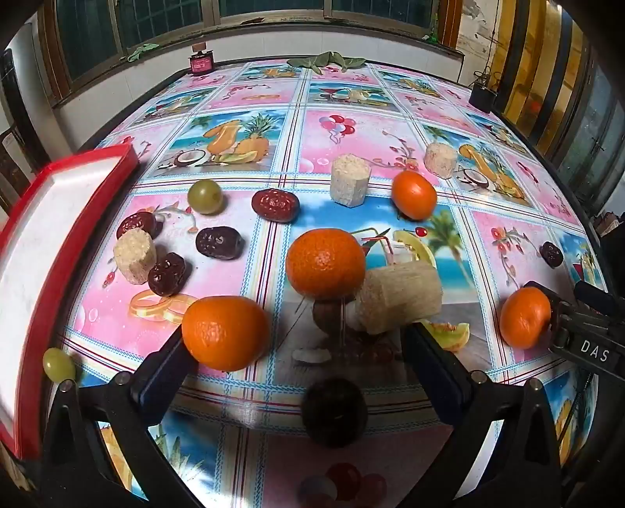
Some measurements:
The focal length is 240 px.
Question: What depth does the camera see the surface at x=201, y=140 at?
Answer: ~22.0cm

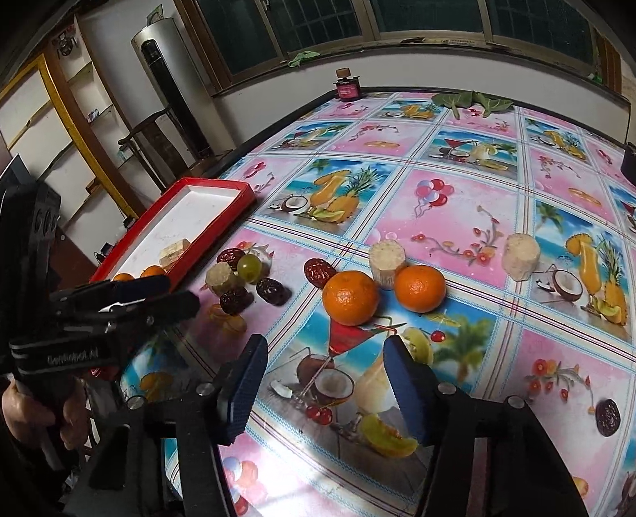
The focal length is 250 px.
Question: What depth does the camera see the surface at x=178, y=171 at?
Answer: ~150.7cm

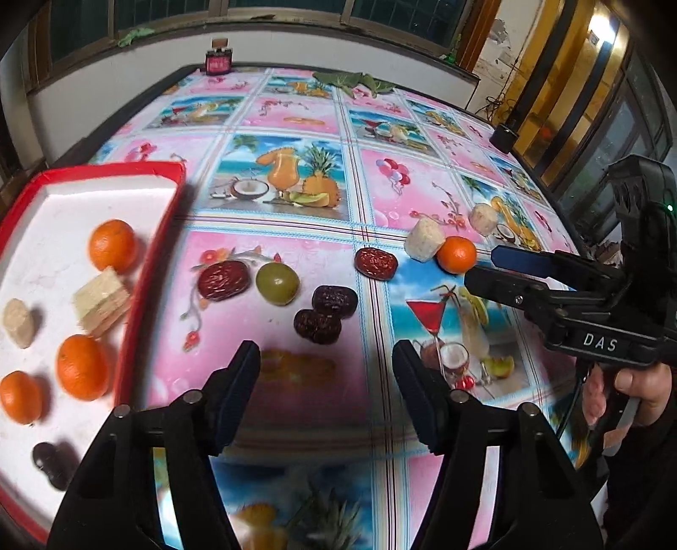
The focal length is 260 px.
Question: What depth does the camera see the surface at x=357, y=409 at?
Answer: ~13.1cm

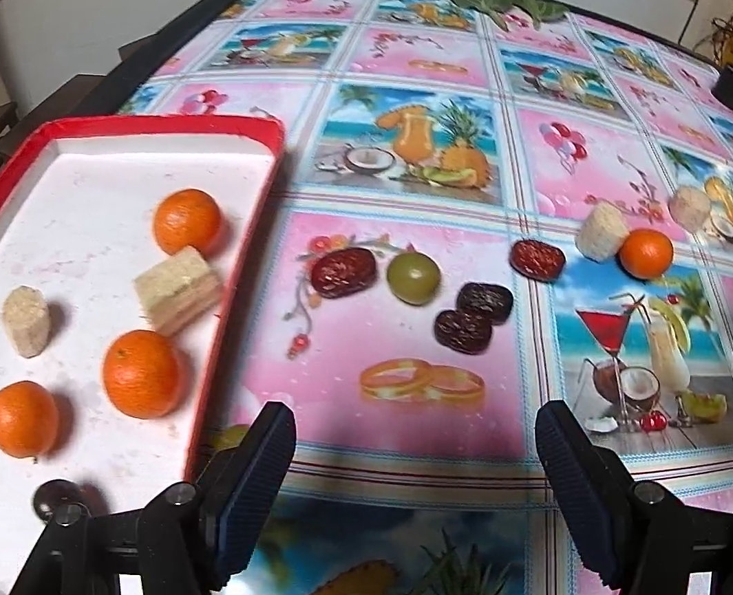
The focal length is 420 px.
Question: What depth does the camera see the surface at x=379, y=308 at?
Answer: ~20.3cm

